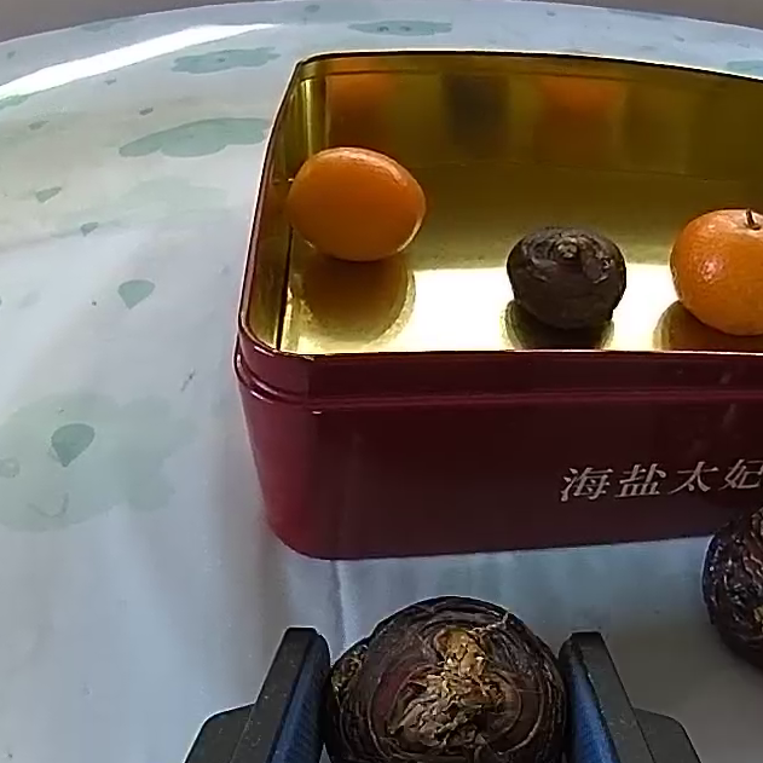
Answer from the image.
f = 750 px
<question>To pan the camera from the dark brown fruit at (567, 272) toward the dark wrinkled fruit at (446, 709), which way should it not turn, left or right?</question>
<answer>right</answer>
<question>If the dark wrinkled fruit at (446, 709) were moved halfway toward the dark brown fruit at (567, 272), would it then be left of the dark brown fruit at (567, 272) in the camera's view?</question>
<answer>yes</answer>
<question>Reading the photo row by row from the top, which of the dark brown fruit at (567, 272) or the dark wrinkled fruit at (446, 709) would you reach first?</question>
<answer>the dark brown fruit</answer>
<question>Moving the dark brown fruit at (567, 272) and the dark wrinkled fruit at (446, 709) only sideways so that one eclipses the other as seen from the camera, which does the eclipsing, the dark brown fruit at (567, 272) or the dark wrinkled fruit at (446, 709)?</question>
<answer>the dark wrinkled fruit</answer>
